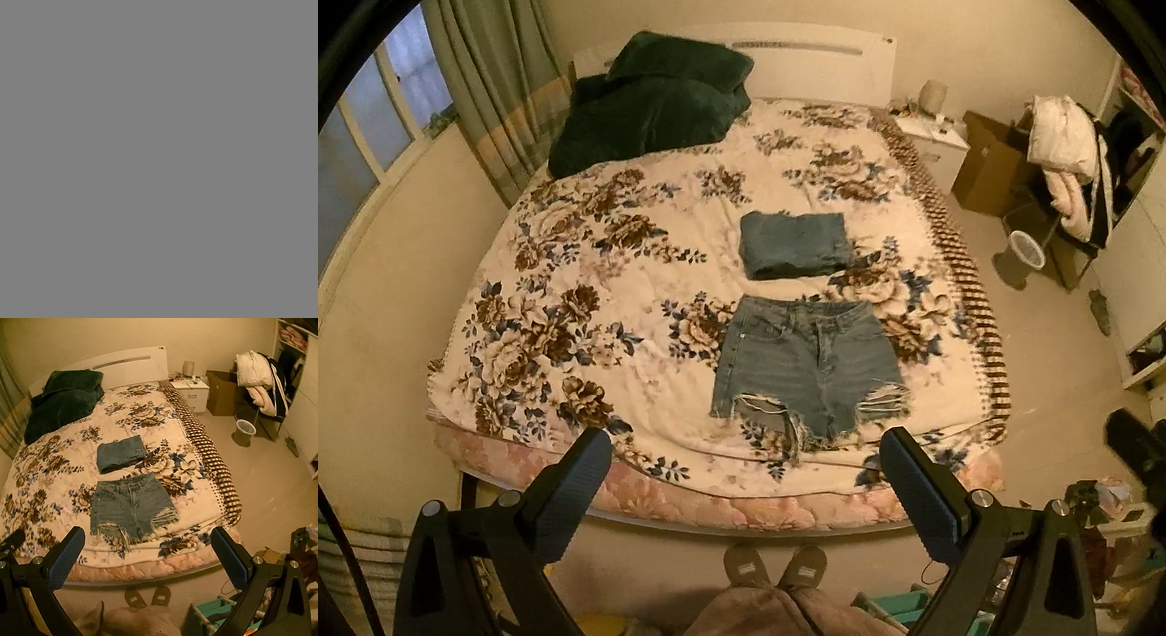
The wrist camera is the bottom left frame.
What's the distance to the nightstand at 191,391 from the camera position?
1.60m
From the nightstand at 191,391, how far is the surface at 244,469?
1.11m
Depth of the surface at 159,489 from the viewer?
0.77m
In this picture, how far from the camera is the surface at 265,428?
1.86m
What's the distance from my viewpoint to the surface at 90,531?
0.66m
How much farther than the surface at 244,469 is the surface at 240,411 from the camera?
0.42m
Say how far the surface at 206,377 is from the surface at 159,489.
1.89m
